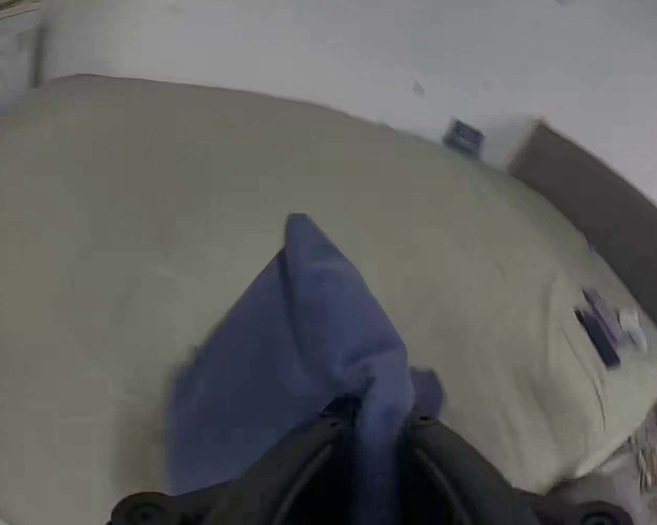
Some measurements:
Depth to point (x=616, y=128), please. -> Around 106.3 cm.
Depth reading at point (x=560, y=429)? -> Around 25.5 cm.
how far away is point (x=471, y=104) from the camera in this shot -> Around 106.2 cm.
